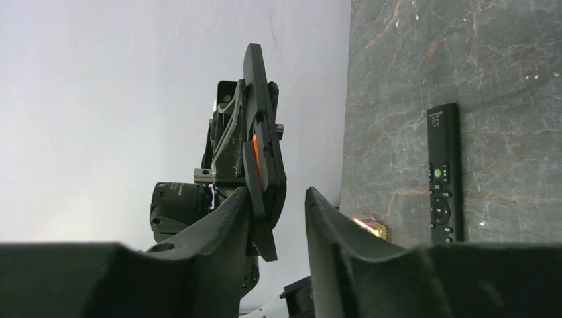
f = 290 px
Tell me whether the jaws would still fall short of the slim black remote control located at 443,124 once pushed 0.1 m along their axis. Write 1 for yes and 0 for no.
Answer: 1
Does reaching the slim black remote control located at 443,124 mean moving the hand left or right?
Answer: Right.
